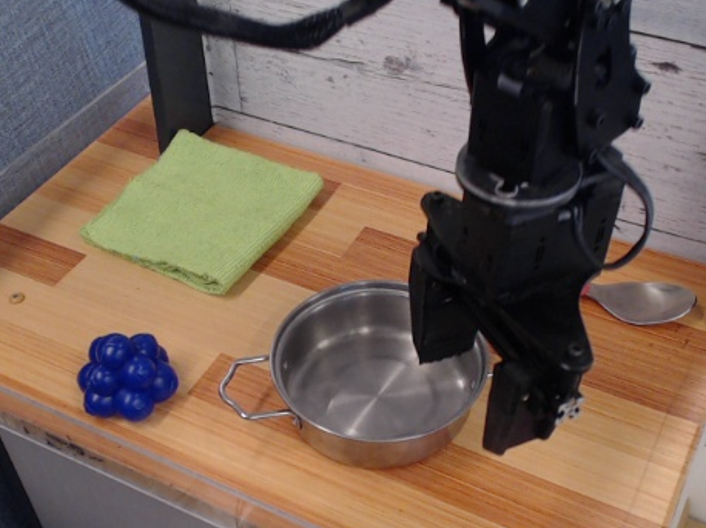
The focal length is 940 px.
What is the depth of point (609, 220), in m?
0.318
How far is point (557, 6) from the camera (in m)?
0.238
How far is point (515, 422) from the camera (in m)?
0.329
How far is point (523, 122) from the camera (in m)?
0.276
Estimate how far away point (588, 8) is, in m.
0.240
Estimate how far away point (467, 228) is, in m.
0.322
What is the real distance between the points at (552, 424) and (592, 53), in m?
0.147
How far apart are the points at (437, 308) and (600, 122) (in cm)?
11.7
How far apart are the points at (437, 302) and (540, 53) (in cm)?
11.8
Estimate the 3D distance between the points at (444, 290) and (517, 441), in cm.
6.5
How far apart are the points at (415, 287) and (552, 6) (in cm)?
15.4
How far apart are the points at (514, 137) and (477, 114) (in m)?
0.015
